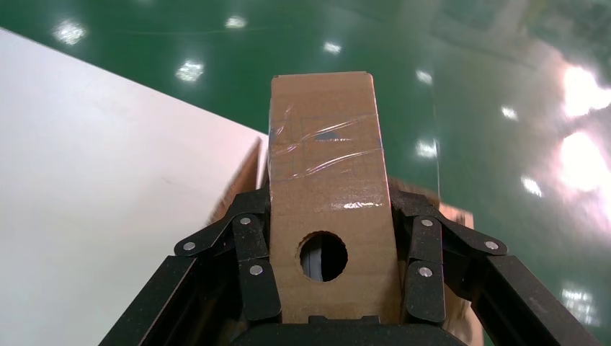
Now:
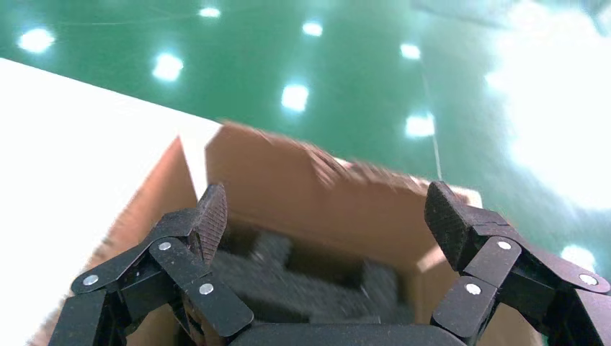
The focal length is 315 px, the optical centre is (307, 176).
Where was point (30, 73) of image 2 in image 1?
[124, 82]
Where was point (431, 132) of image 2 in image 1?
[435, 157]
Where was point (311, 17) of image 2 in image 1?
[331, 37]
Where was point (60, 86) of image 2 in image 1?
[145, 93]
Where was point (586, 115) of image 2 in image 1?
[582, 153]
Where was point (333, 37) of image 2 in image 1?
[351, 57]
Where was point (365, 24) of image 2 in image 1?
[384, 49]
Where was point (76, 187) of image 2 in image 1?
[157, 170]
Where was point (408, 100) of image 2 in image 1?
[417, 123]
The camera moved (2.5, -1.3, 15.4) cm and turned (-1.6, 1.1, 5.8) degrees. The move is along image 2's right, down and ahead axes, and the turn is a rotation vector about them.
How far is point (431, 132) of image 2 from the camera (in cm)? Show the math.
Same point in image 1: (435, 157)
Lens distortion: small
Corrected for the turn = (435, 157) rotated by (1.6, -1.1, -5.8) degrees = (425, 136)
Disparity in x = 425 - 431 = -6 px, too small to triangulate
Depth ≈ 167.4 cm
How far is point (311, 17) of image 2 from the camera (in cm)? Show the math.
Same point in image 1: (331, 37)
Lens distortion: small
Corrected for the turn = (331, 37) rotated by (1.6, -1.1, -5.8) degrees = (310, 25)
Disparity in y = 25 - 17 = 8 px, too small to triangulate
Depth ≈ 201.5 cm
